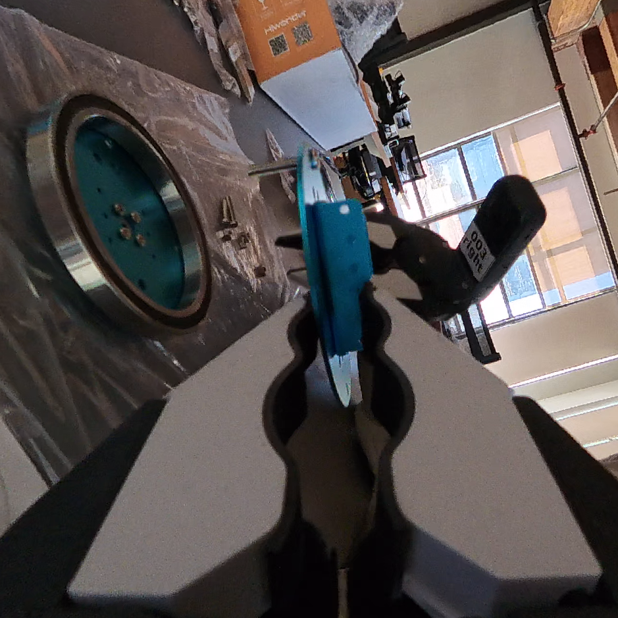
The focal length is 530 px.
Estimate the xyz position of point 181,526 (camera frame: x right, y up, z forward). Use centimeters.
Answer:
(-1.7, -3.0, 7.1)

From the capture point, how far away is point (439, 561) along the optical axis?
0.065m

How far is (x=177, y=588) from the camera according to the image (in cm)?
6.3

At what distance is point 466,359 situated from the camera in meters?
0.102

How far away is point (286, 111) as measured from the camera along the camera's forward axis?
2.031 feet

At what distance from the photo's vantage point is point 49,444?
15.0 cm

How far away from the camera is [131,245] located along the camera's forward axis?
21.5cm

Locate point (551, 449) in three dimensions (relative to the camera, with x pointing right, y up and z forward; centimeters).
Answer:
(3.9, -2.3, 8.0)

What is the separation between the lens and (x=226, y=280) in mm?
305

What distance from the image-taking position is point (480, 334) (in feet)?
7.733

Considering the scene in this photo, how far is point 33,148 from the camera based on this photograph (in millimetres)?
175

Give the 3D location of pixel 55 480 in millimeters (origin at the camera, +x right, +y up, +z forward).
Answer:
(-68, -48, 147)
